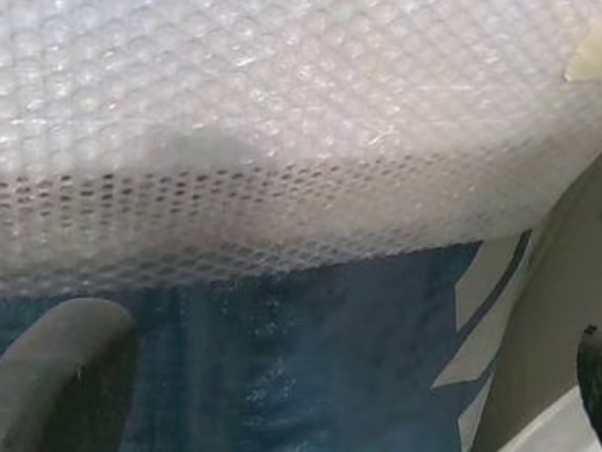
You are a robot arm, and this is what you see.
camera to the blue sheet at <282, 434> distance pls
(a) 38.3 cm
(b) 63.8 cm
a
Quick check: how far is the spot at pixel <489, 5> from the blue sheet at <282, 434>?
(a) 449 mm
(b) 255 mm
b
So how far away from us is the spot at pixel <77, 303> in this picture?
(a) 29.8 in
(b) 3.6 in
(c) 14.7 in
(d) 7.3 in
b
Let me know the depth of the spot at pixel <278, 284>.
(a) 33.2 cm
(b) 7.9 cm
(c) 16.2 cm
a
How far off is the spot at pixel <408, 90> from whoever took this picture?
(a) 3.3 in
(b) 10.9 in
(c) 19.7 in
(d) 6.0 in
b
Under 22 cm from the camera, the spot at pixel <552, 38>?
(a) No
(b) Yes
a
